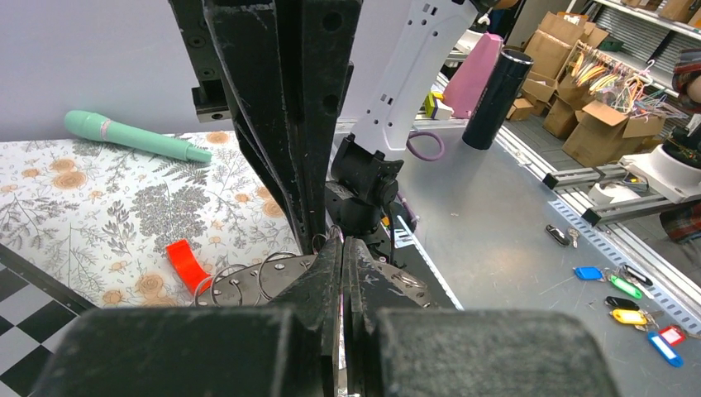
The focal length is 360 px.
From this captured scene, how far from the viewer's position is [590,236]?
662 millimetres

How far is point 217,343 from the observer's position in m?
0.031

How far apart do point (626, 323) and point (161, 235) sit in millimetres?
678

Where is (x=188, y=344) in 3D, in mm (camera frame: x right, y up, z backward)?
(-14, -13, -31)

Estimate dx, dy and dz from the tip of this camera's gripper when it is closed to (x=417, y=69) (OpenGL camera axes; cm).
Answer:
(7.7, 17.0, -25.3)

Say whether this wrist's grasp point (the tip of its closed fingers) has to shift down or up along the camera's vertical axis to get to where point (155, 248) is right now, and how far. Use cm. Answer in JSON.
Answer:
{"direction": "down", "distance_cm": 4.2}

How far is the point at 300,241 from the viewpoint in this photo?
0.173 meters

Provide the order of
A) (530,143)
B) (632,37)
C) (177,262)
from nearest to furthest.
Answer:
(177,262), (530,143), (632,37)

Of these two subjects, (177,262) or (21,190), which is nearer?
(177,262)

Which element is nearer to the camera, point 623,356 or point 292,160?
point 292,160

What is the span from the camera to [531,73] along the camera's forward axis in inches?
131.19

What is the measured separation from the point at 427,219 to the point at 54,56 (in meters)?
0.634

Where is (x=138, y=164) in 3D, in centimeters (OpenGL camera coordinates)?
(-34.9, 6.2, -57.6)

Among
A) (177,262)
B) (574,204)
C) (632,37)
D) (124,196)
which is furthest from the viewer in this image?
(632,37)

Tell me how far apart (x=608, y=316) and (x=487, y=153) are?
41.3 centimetres

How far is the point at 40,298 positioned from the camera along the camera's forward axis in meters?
0.368

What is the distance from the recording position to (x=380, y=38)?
715mm

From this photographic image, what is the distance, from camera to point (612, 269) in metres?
0.602

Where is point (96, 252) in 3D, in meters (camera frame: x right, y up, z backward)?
(-0.322, -0.063, -0.442)

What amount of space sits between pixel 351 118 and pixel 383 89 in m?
0.400

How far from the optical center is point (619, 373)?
0.455 meters

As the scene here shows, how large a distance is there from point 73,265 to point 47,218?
94mm

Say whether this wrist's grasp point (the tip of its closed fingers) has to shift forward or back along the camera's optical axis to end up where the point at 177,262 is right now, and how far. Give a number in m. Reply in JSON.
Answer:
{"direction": "forward", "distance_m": 0.289}

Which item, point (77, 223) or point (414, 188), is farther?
point (414, 188)

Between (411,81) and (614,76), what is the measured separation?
314.3 centimetres

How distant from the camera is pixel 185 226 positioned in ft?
1.646

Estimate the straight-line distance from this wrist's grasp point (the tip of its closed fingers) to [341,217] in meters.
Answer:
0.375
